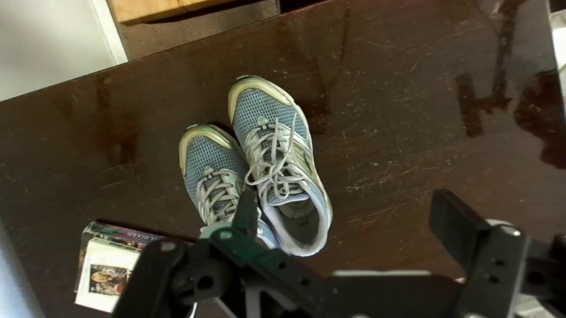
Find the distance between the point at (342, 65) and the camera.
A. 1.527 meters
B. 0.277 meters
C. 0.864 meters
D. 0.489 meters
D.
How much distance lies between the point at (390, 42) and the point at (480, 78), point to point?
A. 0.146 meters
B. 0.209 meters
A.
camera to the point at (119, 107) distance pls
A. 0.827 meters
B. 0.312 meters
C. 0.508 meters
C.
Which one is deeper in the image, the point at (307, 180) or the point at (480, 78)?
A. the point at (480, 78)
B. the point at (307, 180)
A.
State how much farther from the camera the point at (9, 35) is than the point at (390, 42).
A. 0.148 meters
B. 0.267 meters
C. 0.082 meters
B.
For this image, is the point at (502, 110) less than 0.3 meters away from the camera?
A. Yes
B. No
B.
